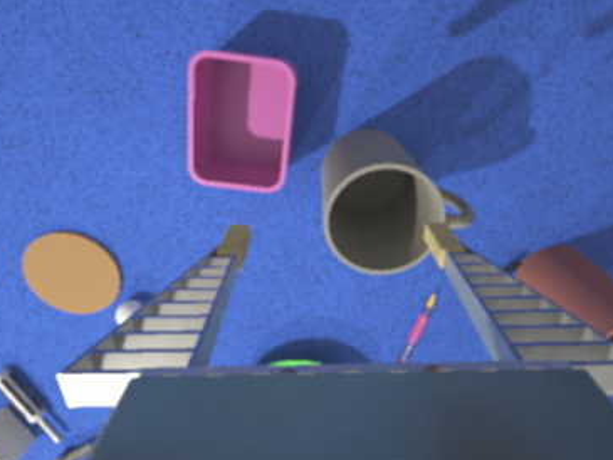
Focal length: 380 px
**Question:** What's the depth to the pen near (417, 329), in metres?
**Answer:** 0.398 m from the camera.

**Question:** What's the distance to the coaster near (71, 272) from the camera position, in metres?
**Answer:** About 0.380 m from the camera.

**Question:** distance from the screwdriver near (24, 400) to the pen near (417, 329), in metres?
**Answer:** The distance is about 0.429 m.

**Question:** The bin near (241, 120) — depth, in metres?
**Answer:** Its depth is about 0.311 m.

